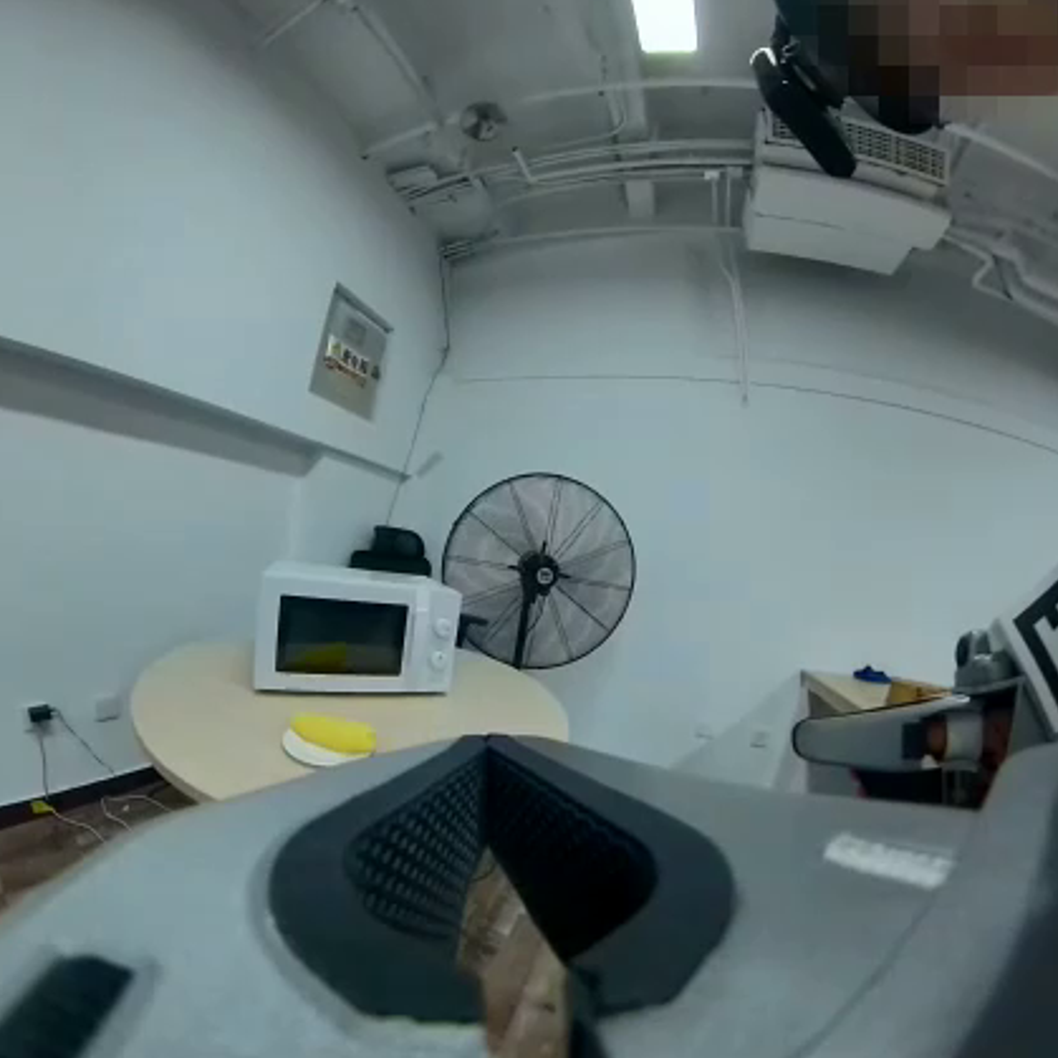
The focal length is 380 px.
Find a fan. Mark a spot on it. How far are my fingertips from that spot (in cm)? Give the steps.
Where the fingertips would meet: at (502, 731), depth ~ 11.0 cm
Fan: at (536, 554), depth ~ 152.3 cm
Forward = object depth - fingertip depth = 152.3 - 11.0 = 141.3 cm
Right of the fingertips ~ 23.5 cm
Down from the fingertips ~ -6.1 cm
Straight-line distance = sqrt(forward**2 + right**2 + down**2) = sqrt(141.3**2 + 23.5**2 + (-6.1)**2) = 143.4 cm
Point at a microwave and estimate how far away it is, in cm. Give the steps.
Location: (334, 630)
Opposite edges: (258, 626), (455, 632)
Apparent size = sqrt((455 - 258)**2 + (632 - 626)**2) = 197 px
Physical size ~ 42.5 cm
Distance = focal length * physical size / apparent size = 380 * 42.5 / 197 = 82.0 cm
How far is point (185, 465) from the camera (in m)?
1.199
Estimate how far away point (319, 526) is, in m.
1.746
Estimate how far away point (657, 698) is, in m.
1.745
